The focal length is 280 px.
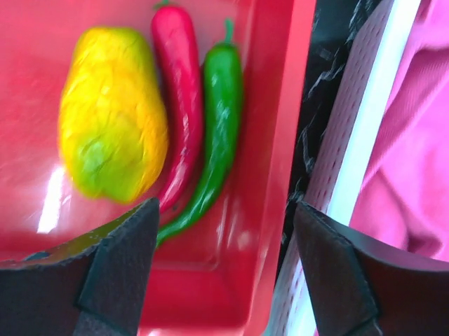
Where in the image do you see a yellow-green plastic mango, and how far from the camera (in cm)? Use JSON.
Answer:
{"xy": [112, 144], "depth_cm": 14.8}

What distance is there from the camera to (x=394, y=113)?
168 millimetres

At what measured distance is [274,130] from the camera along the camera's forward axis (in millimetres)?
158

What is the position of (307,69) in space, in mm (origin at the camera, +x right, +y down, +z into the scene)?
(69, -88, 236)

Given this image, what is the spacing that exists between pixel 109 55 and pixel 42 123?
0.277 feet

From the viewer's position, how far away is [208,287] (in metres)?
0.200

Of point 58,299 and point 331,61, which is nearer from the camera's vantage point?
point 58,299

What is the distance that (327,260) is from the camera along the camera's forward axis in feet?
0.320

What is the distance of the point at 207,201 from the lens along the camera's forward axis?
206 mm

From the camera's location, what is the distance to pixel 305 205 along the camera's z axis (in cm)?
13.1

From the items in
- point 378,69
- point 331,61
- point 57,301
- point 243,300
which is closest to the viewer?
point 57,301

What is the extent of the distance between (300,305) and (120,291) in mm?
94

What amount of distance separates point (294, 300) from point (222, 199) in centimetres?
9.5

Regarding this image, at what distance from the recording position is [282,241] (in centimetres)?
24.4

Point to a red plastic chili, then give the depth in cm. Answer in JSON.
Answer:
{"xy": [180, 105], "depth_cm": 19.1}

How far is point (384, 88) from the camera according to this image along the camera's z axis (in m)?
0.138

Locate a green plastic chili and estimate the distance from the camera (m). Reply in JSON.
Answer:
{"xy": [217, 118], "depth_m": 0.194}

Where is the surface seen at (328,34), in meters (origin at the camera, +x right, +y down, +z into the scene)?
(0.088, -0.120, 0.238)

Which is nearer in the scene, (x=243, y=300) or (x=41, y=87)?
(x=243, y=300)

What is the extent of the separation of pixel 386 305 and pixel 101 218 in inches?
7.74
